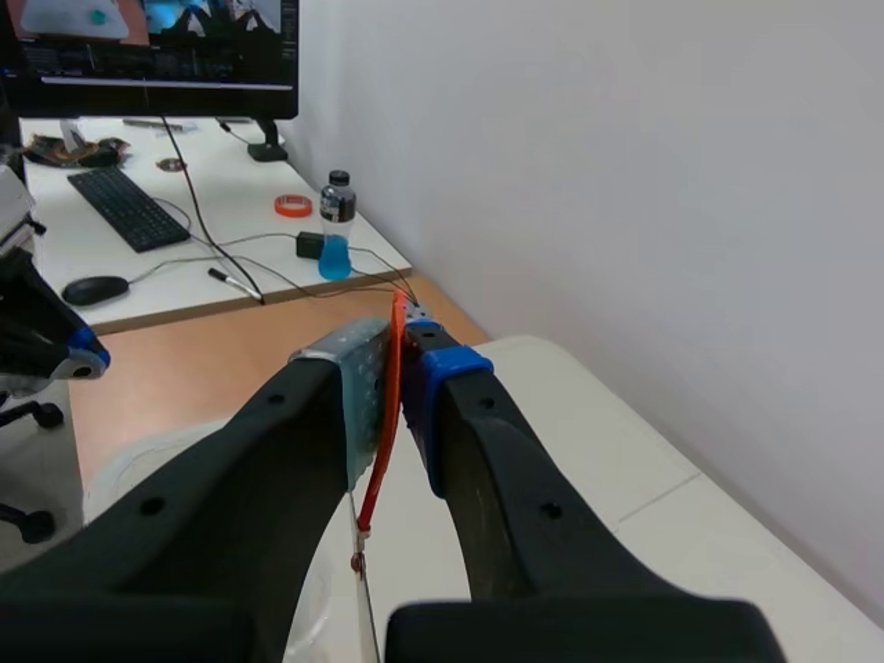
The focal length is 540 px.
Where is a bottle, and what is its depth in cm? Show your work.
Position in the image: (336, 199)
Edge pixels: (336, 279), (339, 170)
Size in the image = √((339 − 336)² + (279 − 170)²) = 109 px
Real size ≈ 22.3 cm
Depth = focal length × real size / size in the image = 540 × 22.3 / 109 = 110.5 cm
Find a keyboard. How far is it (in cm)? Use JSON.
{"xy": [118, 199], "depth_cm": 119.8}
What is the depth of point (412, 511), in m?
0.487
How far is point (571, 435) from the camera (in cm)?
59.6
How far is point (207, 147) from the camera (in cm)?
154.3
